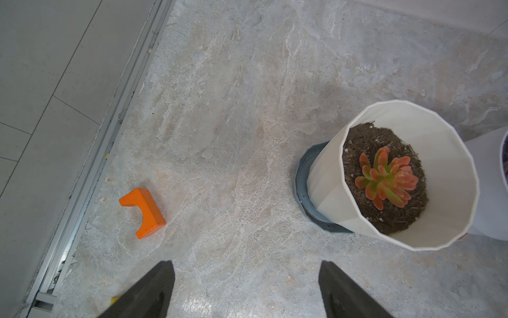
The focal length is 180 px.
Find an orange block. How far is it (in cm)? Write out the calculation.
Location: (138, 198)
Edges: (130, 191), (153, 233)
Apparent size = √((153 - 130)² + (233 - 191)²) = 48 px
Actual size ≈ 6.4 cm
Distance from the camera = focal length · actual size / apparent size = 180 · 6.4 / 48 = 24.0 cm
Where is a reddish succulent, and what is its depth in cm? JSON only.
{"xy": [387, 180], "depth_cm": 19.5}
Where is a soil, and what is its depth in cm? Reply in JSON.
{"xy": [367, 137], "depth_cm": 22.0}
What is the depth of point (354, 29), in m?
0.36
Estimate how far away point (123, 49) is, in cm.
33.7
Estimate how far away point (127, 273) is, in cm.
25.0
